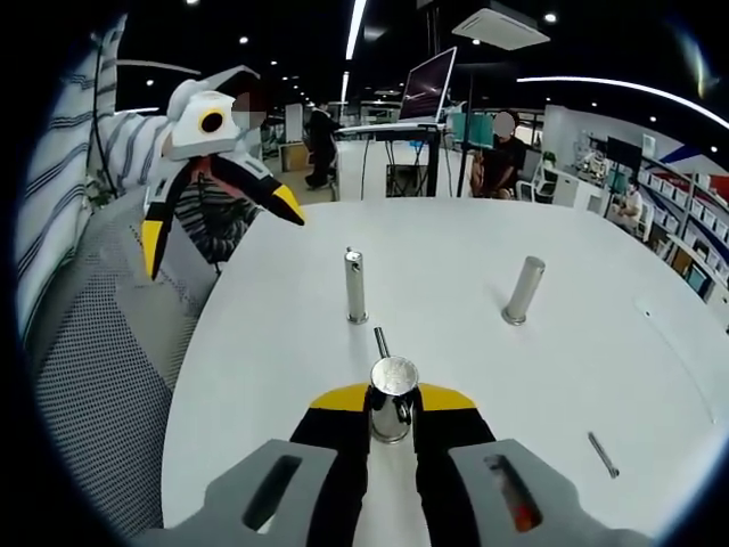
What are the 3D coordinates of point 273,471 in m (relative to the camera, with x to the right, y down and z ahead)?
(-0.028, 0.051, 0.044)

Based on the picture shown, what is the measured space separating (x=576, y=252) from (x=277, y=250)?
518mm

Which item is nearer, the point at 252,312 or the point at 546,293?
the point at 252,312

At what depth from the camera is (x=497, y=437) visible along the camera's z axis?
0.118 meters

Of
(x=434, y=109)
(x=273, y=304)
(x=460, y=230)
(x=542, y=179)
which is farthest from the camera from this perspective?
(x=542, y=179)

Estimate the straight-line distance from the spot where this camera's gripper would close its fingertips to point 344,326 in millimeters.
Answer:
87

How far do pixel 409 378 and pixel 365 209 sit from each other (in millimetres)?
404

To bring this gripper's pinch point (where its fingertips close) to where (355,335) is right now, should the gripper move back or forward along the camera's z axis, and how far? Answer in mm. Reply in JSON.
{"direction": "forward", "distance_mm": 69}

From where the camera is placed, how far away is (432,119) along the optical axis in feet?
1.685

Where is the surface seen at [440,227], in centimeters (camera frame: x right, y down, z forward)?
(9.9, -8.6, 38.7)

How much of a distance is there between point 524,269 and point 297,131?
5.570 m

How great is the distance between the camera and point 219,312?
0.685 ft

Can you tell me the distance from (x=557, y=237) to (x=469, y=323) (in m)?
0.359

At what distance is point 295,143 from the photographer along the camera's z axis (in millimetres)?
4390

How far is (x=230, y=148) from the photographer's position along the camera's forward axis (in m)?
0.196

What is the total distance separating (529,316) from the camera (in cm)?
21.1

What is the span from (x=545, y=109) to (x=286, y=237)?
627.8 cm

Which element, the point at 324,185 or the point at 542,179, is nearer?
the point at 542,179

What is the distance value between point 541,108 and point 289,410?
6.443 m

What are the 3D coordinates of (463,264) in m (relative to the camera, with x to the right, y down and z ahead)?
(0.103, -0.018, 0.291)

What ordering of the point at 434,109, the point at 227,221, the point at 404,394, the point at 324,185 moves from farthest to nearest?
the point at 324,185, the point at 227,221, the point at 434,109, the point at 404,394

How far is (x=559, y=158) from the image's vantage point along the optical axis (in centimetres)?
361.3

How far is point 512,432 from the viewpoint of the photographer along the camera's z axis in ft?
0.388

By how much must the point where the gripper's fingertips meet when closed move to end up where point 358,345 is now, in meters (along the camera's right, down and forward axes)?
(-0.021, -0.009, 0.060)

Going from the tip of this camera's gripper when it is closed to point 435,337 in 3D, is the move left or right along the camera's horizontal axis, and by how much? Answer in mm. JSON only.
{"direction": "right", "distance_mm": 42}

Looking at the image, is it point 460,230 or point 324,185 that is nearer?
point 460,230

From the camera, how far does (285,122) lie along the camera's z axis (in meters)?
4.182
